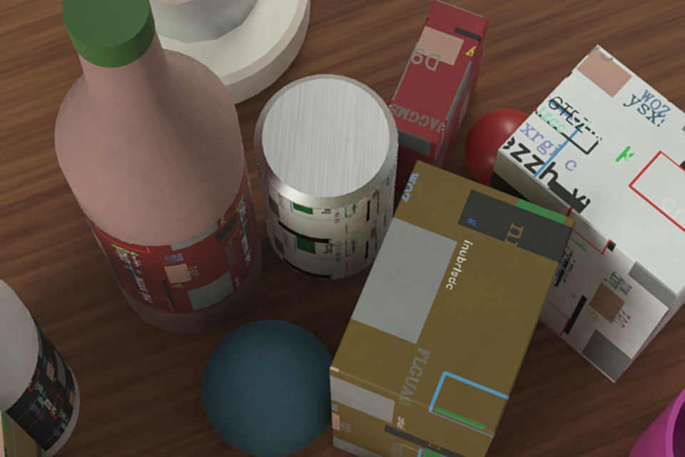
What distance is the bottle at (x=158, y=170) from the camera at? Roughly is fine.

It's about 62 centimeters away.

Calculate the distance from the can at (x=327, y=174) to the box at (x=437, y=87). Roughly is fine.

It's about 9 centimeters.

What's the 3D distance the bottle at (x=158, y=170) to the ball at (x=268, y=388)? Roughly is fine.

Close to 16 centimeters.

